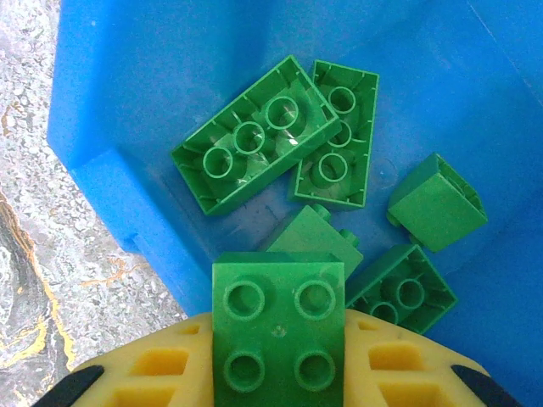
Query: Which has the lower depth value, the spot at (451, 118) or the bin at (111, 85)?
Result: The bin at (111, 85).
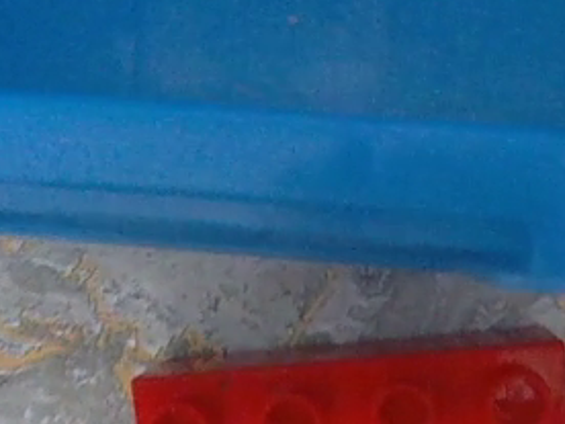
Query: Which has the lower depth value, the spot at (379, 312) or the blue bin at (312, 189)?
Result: The blue bin at (312, 189).
